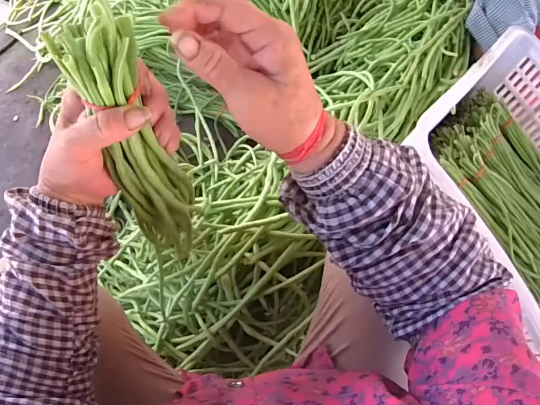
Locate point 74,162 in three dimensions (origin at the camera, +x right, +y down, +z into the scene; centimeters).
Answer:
(-12.5, -2.4, 23.3)

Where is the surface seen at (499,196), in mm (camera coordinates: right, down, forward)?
(409, 6, 616)

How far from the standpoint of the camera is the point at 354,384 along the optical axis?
28.5 cm

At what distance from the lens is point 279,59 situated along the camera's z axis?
8.71 inches

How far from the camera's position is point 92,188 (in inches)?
10.68

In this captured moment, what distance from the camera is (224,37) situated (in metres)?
0.264

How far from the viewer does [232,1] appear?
0.682ft

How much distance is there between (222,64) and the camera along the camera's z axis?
0.219 meters

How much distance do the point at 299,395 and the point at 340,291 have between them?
0.465 ft

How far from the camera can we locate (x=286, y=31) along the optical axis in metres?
0.221

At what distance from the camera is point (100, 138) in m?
0.223

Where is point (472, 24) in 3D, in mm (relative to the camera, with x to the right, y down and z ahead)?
(403, -306, 628)

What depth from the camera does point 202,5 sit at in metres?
0.208
